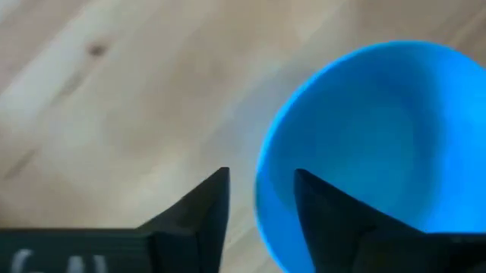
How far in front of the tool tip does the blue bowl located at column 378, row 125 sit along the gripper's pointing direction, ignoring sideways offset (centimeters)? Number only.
4.1
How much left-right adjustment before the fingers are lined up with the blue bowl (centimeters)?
6.8 right
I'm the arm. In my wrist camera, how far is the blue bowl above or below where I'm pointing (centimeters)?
1.4 up
